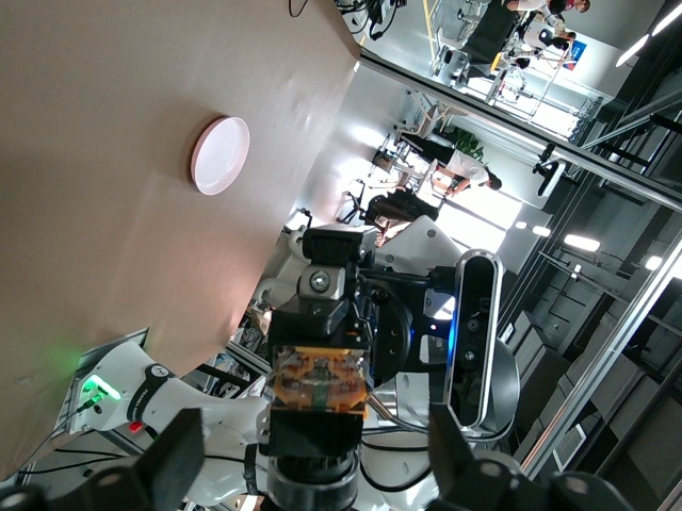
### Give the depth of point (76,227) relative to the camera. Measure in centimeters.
66.2 cm

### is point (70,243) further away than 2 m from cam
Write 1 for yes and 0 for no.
0

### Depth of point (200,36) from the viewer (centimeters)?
70.4 cm

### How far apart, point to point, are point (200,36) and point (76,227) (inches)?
15.1 in

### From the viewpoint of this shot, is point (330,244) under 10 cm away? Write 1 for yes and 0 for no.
0

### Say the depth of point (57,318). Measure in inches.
28.3 in

